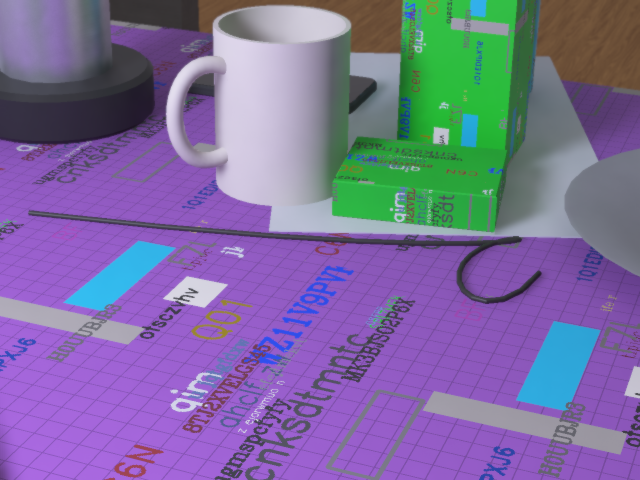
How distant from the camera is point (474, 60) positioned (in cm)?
80.6

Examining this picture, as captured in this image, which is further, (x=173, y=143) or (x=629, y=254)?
(x=173, y=143)

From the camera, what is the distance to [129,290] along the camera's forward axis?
68.4 cm

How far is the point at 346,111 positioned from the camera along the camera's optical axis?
788 mm

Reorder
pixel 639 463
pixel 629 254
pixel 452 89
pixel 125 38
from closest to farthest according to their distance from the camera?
pixel 639 463 < pixel 629 254 < pixel 452 89 < pixel 125 38

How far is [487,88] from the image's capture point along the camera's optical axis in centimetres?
81.0

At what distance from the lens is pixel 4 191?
0.799 metres

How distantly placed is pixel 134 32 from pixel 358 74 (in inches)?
8.49

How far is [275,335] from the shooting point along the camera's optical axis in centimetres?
64.4

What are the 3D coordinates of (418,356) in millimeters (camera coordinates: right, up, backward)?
(47, -56, -628)

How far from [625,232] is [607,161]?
87mm

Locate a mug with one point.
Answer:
(272, 104)

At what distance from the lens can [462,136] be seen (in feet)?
2.719

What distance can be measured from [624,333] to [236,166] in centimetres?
25.8

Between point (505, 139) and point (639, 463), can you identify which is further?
point (505, 139)

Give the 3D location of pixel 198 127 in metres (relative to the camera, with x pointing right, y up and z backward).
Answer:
(-0.084, 0.078, -0.904)

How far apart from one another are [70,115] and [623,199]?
361 mm

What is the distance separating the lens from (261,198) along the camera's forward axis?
0.783m
